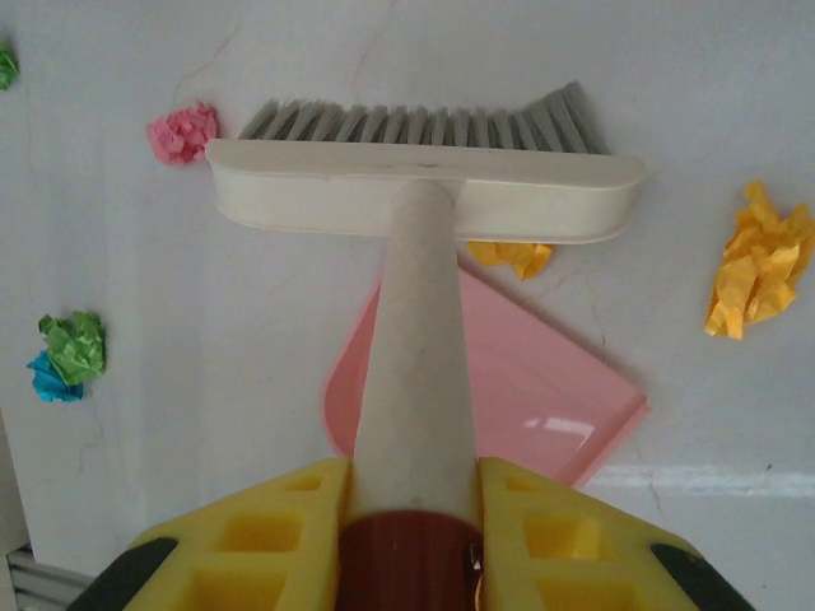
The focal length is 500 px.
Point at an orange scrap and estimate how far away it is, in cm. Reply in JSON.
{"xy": [512, 255], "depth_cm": 24.5}
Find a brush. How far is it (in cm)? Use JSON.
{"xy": [420, 192], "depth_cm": 15.5}
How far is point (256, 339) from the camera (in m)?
0.351
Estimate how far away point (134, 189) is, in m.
0.397
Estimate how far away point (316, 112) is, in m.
0.212
